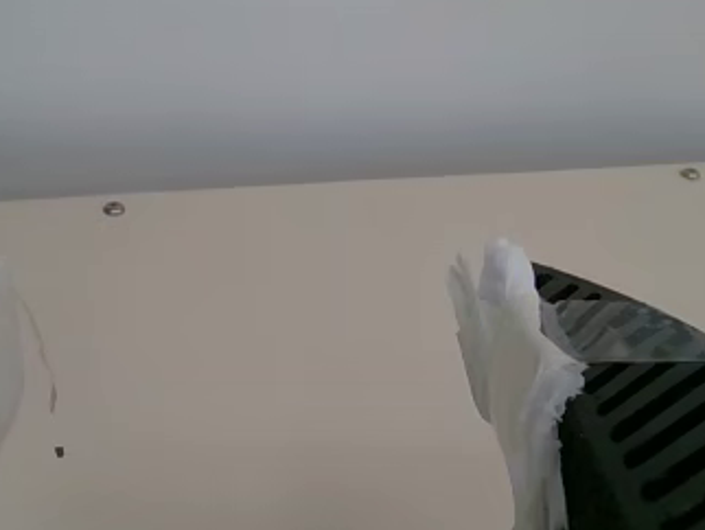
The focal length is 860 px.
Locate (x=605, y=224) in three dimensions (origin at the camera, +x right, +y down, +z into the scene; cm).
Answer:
(17.6, -2.8, 60.9)

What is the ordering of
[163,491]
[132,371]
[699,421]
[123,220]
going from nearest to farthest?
[699,421], [163,491], [132,371], [123,220]

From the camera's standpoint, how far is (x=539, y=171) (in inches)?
27.62

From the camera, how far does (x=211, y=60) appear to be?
22.74 inches

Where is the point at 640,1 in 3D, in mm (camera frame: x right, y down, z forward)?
(209, -192, 637)

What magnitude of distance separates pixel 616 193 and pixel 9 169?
43.7cm

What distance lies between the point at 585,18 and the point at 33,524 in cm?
50.5

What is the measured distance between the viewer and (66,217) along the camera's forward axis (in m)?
0.534

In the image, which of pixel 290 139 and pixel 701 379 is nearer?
pixel 701 379

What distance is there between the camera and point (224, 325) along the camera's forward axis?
0.474 metres

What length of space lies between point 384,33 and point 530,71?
121mm

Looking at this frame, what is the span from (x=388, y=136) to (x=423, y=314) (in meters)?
0.191

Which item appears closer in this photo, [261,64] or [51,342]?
[51,342]

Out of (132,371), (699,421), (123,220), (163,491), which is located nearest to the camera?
(699,421)

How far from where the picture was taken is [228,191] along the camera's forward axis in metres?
0.584

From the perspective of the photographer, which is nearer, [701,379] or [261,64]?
[701,379]

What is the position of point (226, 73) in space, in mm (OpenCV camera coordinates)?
(-87, -131, 585)

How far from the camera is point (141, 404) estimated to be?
41.9 cm

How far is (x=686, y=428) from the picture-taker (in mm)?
91

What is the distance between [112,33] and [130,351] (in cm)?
22.4

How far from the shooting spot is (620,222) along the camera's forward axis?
61.4 centimetres

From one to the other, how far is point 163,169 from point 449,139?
0.219 meters

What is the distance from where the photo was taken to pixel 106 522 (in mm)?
363
